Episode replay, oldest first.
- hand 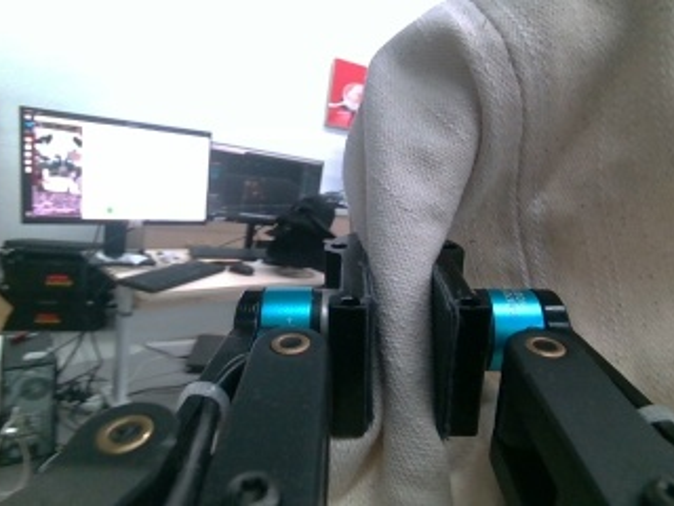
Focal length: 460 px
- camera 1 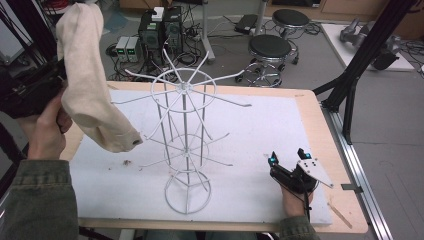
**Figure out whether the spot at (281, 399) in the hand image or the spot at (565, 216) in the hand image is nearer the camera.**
The spot at (281, 399) in the hand image.

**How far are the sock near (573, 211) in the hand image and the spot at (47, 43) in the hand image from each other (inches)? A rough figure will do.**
127 inches or so.

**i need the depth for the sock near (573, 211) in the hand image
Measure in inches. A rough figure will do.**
The sock near (573, 211) in the hand image sits about 5 inches away.

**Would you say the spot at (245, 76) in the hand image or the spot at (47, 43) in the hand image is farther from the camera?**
The spot at (245, 76) in the hand image is further.

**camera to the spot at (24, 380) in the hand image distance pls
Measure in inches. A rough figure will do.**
That's 58 inches.

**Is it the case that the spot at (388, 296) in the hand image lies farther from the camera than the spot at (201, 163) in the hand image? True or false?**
false

